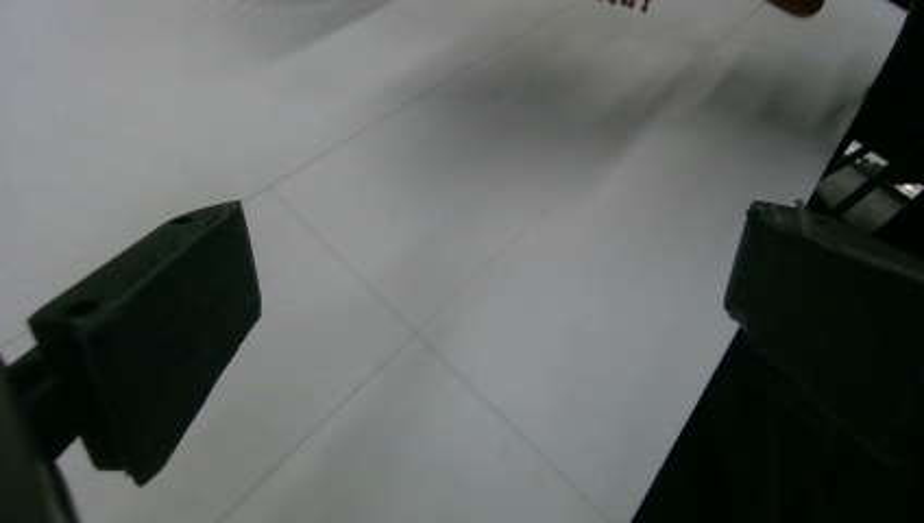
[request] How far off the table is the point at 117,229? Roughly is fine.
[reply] Measured up from the table, the point at 117,229 is at 0cm.
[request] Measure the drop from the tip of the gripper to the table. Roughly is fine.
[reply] To bring its tips level with the table, the hand must descend 9cm.
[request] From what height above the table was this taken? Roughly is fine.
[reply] The lens's height over the table is 18cm.
